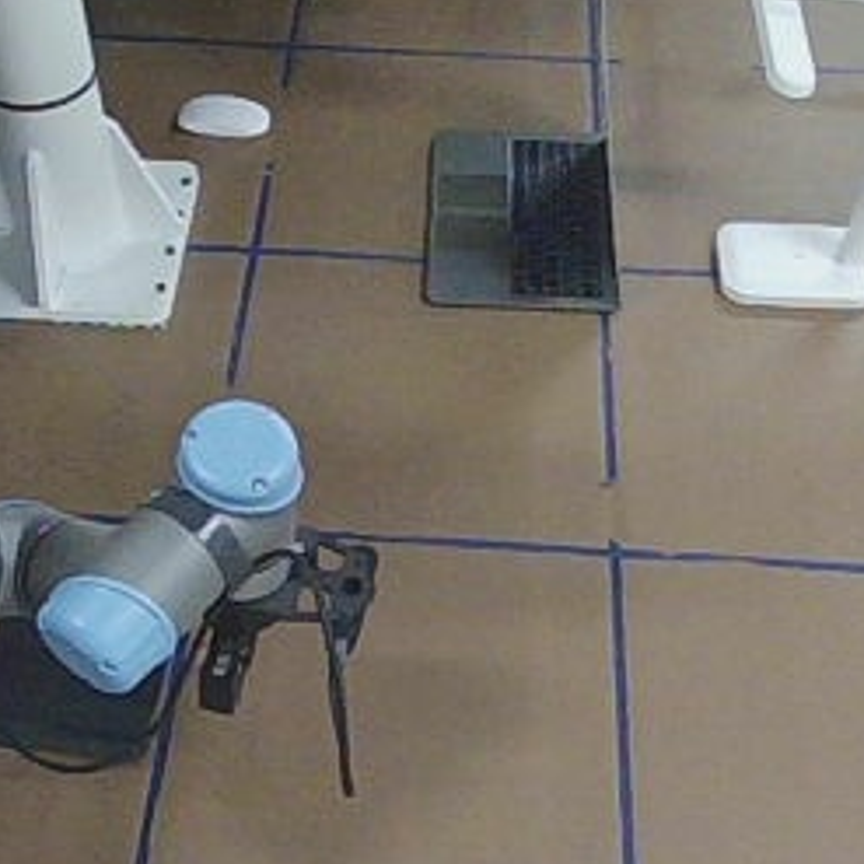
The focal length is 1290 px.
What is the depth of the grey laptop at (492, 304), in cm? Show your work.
Edges: (428, 302), (557, 306)
True span ≈ 14.4 cm
Span in the image = sqrt((557 - 428)^2 + (306 - 302)^2) = 129 px
Depth = focal length * true span / span in the image = 1290 * 14.4 / 129 = 144.0 cm
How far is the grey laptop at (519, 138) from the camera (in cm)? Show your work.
Edges: (432, 138), (606, 138)
True span ≈ 21.1 cm
Span in the image = 606 - 432 = 174 px
Depth = focal length * true span / span in the image = 1290 * 21.1 / 174 = 156.4 cm
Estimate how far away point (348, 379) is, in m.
1.365
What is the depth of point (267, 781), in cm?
109.9
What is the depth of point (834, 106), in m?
1.634
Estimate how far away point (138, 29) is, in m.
1.731
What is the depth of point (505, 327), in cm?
140.7
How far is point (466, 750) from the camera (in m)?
1.117
